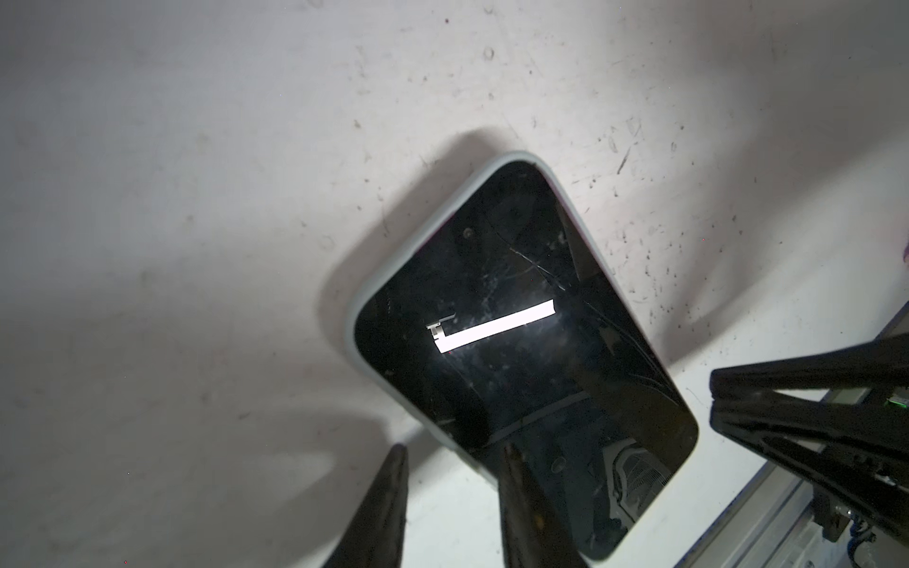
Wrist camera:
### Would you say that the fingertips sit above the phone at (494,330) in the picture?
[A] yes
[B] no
B

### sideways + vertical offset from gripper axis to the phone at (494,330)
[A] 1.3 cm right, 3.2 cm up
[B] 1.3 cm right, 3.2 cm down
A

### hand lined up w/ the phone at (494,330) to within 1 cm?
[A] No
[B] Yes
A

